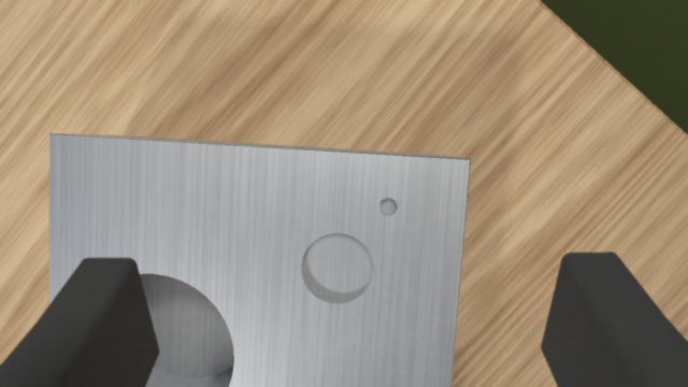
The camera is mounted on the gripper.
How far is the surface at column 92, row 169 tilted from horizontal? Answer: 0°
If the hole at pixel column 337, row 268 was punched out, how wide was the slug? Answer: 0.9 inches
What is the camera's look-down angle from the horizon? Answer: 84°
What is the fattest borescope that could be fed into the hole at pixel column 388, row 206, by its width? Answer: 0.2 inches
